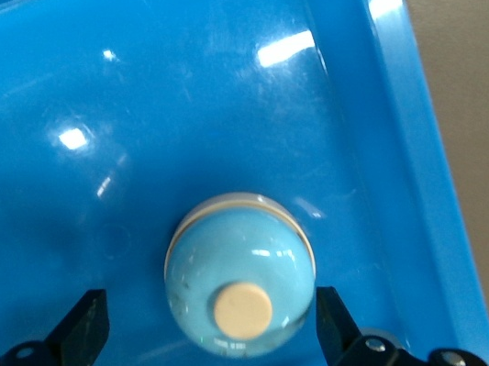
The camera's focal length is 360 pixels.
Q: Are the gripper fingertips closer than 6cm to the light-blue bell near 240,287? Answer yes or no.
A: yes
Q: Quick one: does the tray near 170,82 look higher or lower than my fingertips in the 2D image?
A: In the 2D image, the tray near 170,82 appears higher than the fingertips.
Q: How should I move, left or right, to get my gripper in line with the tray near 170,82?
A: Pretty sure it's left.
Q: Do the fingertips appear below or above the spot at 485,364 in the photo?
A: The fingertips appear above the spot at 485,364 in the photo.
